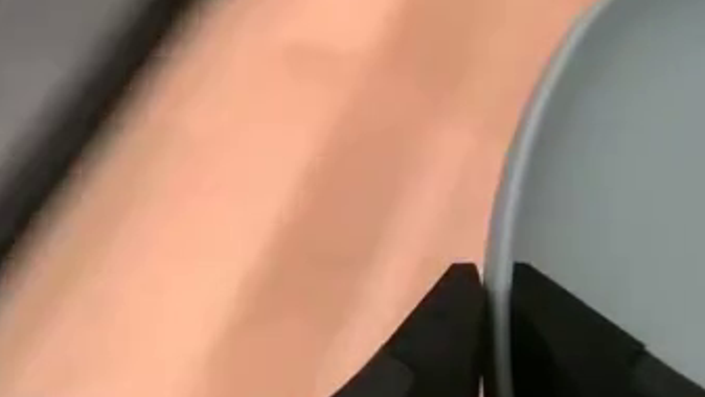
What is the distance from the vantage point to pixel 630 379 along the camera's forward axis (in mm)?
65

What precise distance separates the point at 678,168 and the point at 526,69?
19.0 cm

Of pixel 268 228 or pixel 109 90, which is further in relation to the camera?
pixel 109 90

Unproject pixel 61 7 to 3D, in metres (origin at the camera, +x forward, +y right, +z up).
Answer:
(1.668, -0.688, 0.458)

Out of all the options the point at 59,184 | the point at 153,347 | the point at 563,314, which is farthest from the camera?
the point at 59,184

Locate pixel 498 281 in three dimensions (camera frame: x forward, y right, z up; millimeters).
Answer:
(97, 21, -12)

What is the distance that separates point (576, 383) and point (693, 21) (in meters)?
0.099

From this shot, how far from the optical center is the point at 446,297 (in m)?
0.090

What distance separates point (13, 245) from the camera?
12.03 inches

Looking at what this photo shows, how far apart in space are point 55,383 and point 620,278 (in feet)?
0.756

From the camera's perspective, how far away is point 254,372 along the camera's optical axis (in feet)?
0.867

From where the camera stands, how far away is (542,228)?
0.118m

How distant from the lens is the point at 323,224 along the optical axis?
0.289 meters

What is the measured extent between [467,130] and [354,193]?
58 millimetres

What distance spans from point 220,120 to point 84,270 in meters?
0.088

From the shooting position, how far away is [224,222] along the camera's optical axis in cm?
29.7

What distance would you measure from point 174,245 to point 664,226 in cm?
21.6

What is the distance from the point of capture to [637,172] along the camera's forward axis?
0.126m

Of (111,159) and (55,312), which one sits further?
(111,159)

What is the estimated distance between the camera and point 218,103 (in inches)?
12.92

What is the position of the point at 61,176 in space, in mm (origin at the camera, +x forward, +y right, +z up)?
(320, -130, 10)

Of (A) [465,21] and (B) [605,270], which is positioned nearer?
(B) [605,270]

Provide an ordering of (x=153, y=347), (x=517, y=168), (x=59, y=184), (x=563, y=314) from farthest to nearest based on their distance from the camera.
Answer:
(x=59, y=184), (x=153, y=347), (x=517, y=168), (x=563, y=314)
